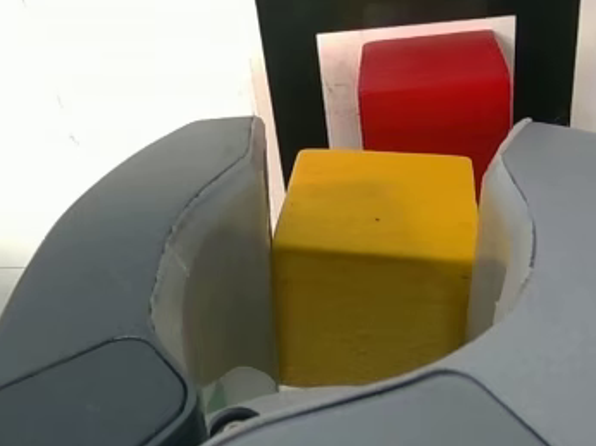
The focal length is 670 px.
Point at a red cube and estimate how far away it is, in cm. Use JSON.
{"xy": [431, 90], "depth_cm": 18.2}
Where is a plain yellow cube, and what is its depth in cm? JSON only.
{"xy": [355, 295], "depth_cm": 12.0}
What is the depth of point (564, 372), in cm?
6.2
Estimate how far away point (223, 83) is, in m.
0.23
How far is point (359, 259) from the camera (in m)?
0.12
